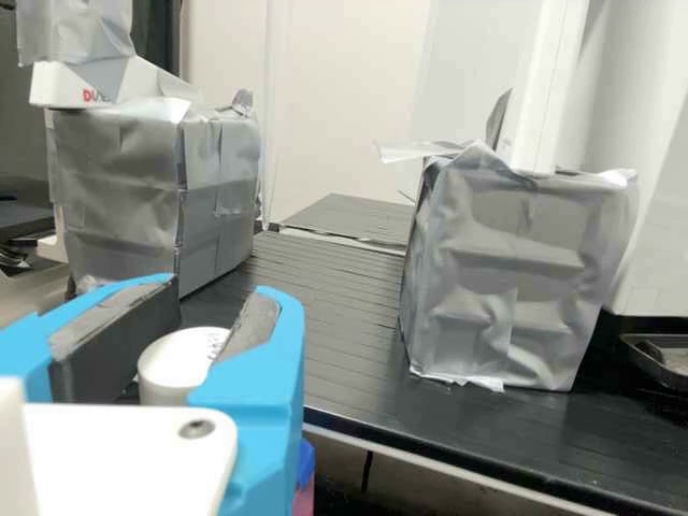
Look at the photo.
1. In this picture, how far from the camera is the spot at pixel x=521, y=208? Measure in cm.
22.0 cm.
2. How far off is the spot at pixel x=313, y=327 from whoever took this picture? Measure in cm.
28.5 cm.
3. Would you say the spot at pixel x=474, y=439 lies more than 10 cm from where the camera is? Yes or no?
Yes.
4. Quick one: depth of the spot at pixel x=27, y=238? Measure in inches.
13.2 in.
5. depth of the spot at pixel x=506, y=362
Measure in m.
0.244 m.
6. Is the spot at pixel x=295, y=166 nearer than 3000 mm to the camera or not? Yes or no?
Yes.
